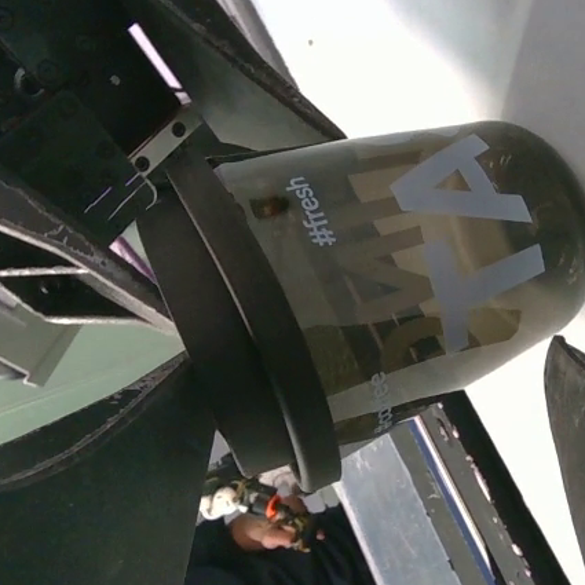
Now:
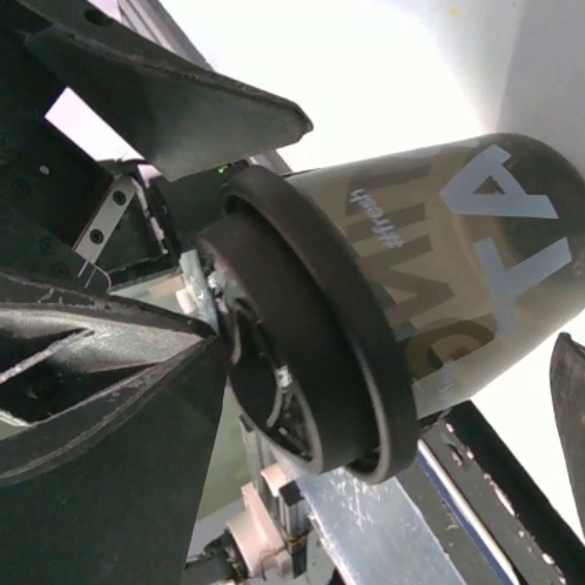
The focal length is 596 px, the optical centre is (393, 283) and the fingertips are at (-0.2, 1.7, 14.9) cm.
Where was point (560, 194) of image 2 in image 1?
[541, 196]
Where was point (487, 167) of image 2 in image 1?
[456, 159]
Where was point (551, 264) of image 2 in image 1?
[517, 274]
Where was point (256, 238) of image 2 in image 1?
[180, 229]
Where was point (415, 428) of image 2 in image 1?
[333, 439]
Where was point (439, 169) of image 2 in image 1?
[401, 159]
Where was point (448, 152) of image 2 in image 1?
[418, 139]
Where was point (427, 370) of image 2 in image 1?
[349, 384]
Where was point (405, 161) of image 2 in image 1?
[366, 148]
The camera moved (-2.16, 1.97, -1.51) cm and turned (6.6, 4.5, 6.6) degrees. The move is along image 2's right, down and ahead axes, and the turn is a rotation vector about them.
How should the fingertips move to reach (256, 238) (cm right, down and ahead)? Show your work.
Same point in image 1: (180, 229)
Lens distortion: small
Corrected for the turn = (180, 229) rotated by (-6.6, -4.5, -6.6) degrees = (125, 325)
Shift in x = 125 - 256 = -131 px
Pixels from centre = 125 - 393 = -268 px
Depth = (focal length * move right - pixels from centre * move ahead) / shift = (596 * (-2.16) - (-268) * (-1.51)) / (-131) = (-1287.36 - 404.68) / (-131) = -1692.04 / (-131) = 12.9 cm
Right of the camera = (x - centre x) * depth / focal length = (256 - 393) * 12.9 / 596 = -3.0 cm
Down from the camera = (y - centre y) * depth / focal length = (238 - 283) * 12.9 / 596 = -1.0 cm
Offset = (right, down, depth) - fingertips = (-3.0, -1.0, 12.9) - (-0.2, 1.7, 14.9) = (-2.8, -2.7, -2.0) cm
Between the fingers? no
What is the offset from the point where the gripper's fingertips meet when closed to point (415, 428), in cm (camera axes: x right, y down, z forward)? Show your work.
Same point in image 1: (333, 439)
Lens distortion: small
Corrected for the turn = (333, 439) rotated by (-6.6, -4.5, -6.6) degrees = (305, 526)
Shift in x = 305 - 415 = -110 px
Pixels from centre = 305 - 393 = -88 px
Depth = (focal length * move right - pixels from centre * move ahead) / shift = (596 * (-2.16) - (-88) * (-1.51)) / (-110) = (-1287.36 - 132.88) / (-110) = -1420.24 / (-110) = 12.9 cm
Right of the camera = (x - centre x) * depth / focal length = (415 - 393) * 12.9 / 596 = 0.5 cm
Down from the camera = (y - centre y) * depth / focal length = (428 - 283) * 12.9 / 596 = 3.1 cm
Offset = (right, down, depth) - fingertips = (0.5, 3.1, 12.9) - (-0.2, 1.7, 14.9) = (0.7, 1.4, -2.0) cm
Between the fingers? yes
